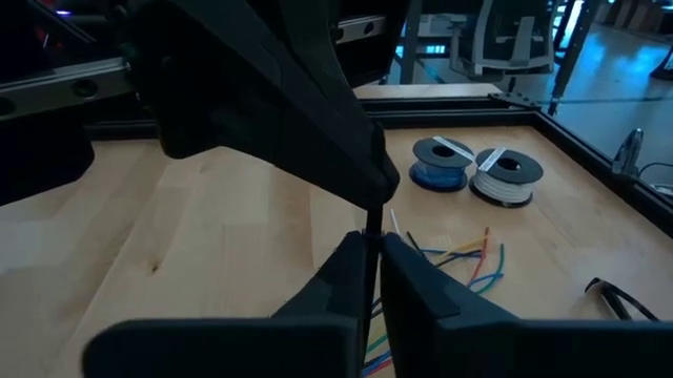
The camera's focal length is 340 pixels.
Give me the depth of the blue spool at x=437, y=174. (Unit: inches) 14.8
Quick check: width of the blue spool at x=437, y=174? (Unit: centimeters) 5.2
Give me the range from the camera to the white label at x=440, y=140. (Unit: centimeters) 40.2
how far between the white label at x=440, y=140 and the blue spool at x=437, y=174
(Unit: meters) 0.051
